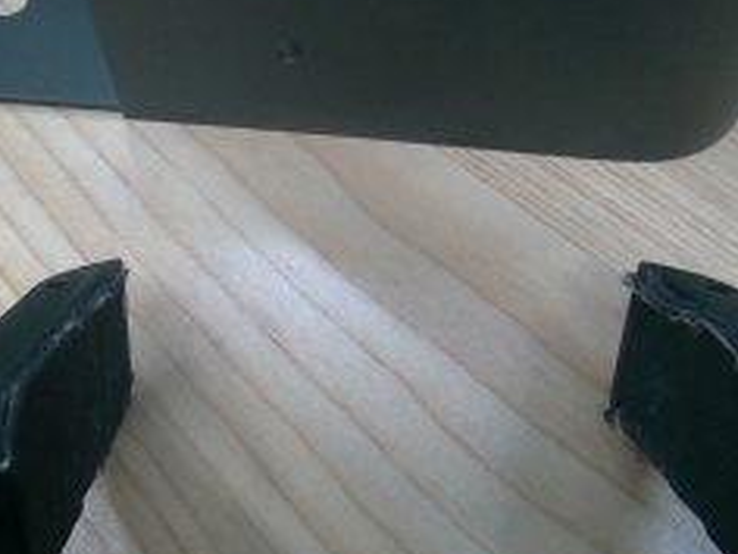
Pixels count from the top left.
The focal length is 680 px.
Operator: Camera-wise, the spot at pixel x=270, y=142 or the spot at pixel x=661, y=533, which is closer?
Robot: The spot at pixel x=661, y=533.
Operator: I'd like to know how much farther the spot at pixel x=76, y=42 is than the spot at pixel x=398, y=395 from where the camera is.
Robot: ~27 mm.
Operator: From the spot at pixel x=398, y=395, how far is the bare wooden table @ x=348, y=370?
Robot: ~9 mm.
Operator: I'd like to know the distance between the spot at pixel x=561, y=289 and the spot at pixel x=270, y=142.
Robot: ~58 mm.
